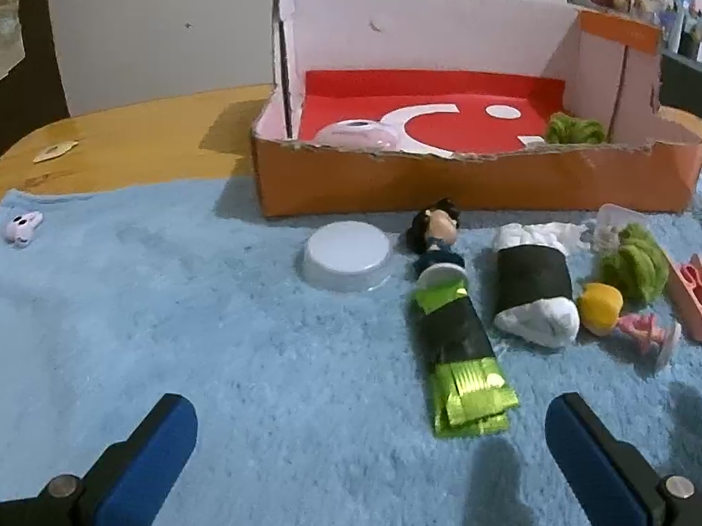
- need width of the white lid at x=348, y=256
Give it in centimeters. Reply in plain English.
- Around 3.7 cm, I'd say.
- At what distance from the camera does the orange cardboard box at x=605, y=60 appear? Give it in centimeters. Reply in plain English.
- 29.7 cm.
- Between the orange cardboard box at x=605, y=60 and the pink clip at x=693, y=296, what's the distance? Give it in centimeters. Reply in plain English.
- Looks like 25.3 cm.
